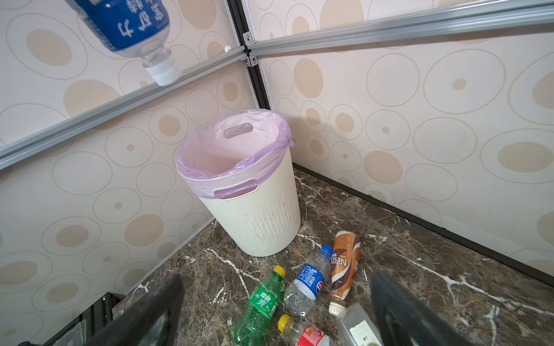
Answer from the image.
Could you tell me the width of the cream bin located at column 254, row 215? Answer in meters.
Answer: roughly 0.217 m
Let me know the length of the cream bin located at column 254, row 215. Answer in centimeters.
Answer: roughly 37.5 cm
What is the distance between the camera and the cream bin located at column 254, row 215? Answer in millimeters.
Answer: roughly 427 mm
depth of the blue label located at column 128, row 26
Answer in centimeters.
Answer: roughly 16.2 cm
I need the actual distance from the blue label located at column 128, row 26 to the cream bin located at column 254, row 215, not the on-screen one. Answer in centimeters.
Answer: roughly 34.3 cm
